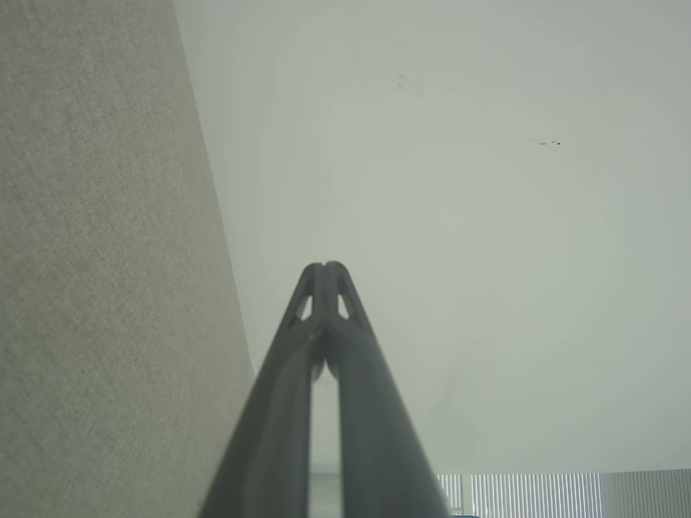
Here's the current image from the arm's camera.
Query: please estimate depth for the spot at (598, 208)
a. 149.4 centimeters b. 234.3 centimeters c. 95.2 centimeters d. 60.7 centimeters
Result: d
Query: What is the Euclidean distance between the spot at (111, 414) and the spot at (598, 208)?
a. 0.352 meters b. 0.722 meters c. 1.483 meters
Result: b
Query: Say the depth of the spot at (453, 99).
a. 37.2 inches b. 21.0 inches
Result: b
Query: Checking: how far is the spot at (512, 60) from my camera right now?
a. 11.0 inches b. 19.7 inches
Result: b
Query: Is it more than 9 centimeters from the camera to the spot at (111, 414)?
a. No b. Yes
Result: b
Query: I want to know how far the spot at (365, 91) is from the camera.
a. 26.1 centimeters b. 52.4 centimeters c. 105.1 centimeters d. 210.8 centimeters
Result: b
